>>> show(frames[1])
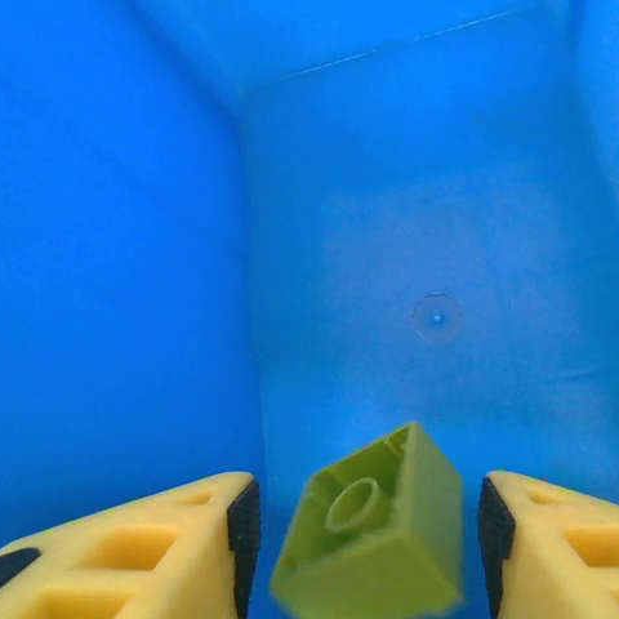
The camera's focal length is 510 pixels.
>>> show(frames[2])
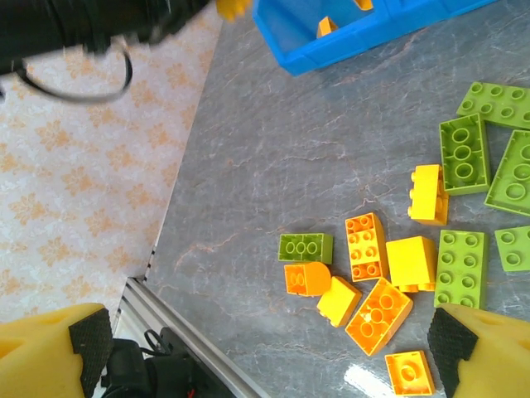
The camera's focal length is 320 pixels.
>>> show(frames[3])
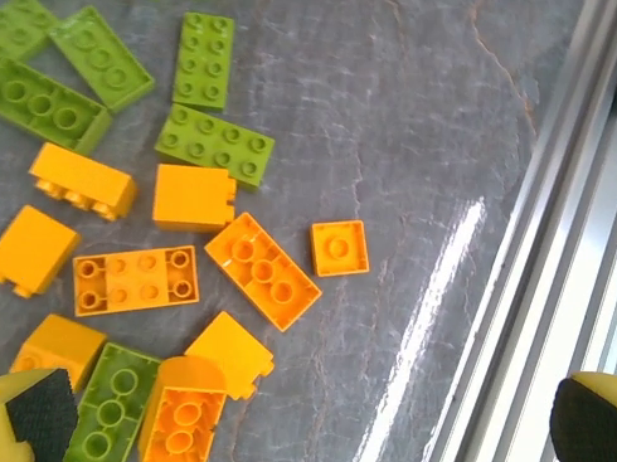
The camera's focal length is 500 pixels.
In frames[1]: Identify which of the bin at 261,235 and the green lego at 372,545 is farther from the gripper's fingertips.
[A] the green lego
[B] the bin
[B]
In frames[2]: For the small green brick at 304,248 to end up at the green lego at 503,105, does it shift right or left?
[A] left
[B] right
[B]
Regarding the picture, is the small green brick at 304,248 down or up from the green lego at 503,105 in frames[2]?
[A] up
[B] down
[B]
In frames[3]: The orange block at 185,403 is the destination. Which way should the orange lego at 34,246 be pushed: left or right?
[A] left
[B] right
[B]
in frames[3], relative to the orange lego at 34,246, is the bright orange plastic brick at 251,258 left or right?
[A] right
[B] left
[A]
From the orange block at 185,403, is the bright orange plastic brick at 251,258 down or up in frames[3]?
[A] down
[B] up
[B]
